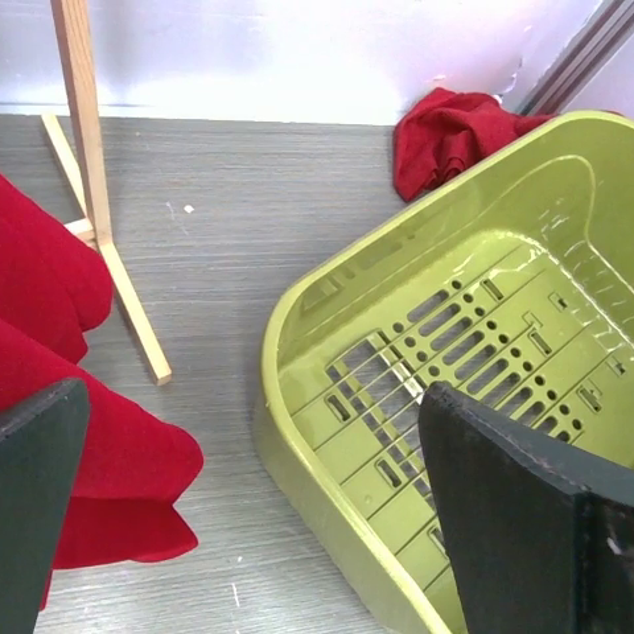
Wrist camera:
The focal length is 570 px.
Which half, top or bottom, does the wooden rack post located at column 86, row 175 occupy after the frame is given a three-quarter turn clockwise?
bottom
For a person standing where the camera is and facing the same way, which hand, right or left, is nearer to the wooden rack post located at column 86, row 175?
left
